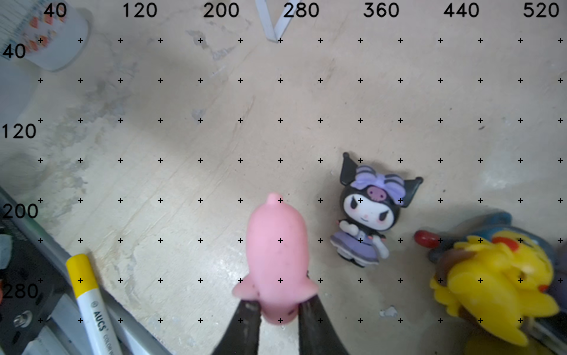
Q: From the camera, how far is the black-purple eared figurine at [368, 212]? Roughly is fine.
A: About 121 millimeters.
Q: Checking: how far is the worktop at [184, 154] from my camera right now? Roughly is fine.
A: About 199 millimeters.
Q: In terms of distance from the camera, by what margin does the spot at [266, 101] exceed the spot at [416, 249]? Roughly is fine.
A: About 54 millimeters.
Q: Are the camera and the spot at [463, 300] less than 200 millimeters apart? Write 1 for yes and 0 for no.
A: 1
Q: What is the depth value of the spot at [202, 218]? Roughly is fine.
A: About 179 millimeters.
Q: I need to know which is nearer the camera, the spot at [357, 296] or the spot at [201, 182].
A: The spot at [357, 296].
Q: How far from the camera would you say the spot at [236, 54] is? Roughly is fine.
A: About 214 millimeters.
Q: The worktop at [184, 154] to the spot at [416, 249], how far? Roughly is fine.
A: About 211 millimeters.
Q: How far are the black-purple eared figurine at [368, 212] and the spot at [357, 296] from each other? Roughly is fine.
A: About 61 millimeters.
